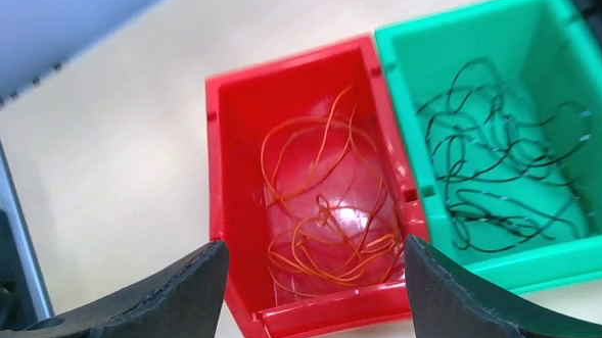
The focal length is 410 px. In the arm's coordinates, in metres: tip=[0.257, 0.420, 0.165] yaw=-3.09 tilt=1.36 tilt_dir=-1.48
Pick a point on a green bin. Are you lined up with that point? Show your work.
Green bin: pixel (464, 25)
Spot straight below the gripper: (353, 306)
Gap right in the picture ≈ 0.086 m
Gap up in the picture ≈ 0.168 m
Picture right, in the arm's axes = (cos(yaw), sin(yaw)) = (cos(-3.09), sin(-3.09)) = (-0.999, -0.052)
Picture up, in the arm's axes = (-sin(yaw), cos(yaw)) = (0.052, -0.999)
Move = gap right × picture right + gap up × picture up = 0.086 × (-0.999, -0.052) + 0.168 × (0.052, -0.999) = (-0.077, -0.172) m
New position = tip + move = (0.257, 0.420) + (-0.077, -0.172) = (0.180, 0.248) m
Distance to move = √((-0.077)² + (-0.172)²) = 0.188 m
Lined up (within 0.02 m)? 0.188 ≥ 0.02, so no
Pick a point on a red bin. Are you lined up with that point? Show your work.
Red bin: pixel (227, 157)
Spot straight below the gripper: (353, 306)
Gap right in the picture ≈ -0.073 m
Gap up in the picture ≈ 0.092 m
Picture right, in the arm's axes = (cos(yaw), sin(yaw)) = (cos(-3.09), sin(-3.09)) = (-0.999, -0.052)
Picture up, in the arm's axes = (-sin(yaw), cos(yaw)) = (0.052, -0.999)
Move = gap right × picture right + gap up × picture up = -0.073 × (-0.999, -0.052) + 0.092 × (0.052, -0.999) = (0.078, -0.088) m
New position = tip + move = (0.257, 0.420) + (0.078, -0.088) = (0.335, 0.332) m
Distance to move = √(0.078² + (-0.088)²) = 0.118 m
Lined up (within 0.02 m)? 0.118 ≥ 0.02, so no
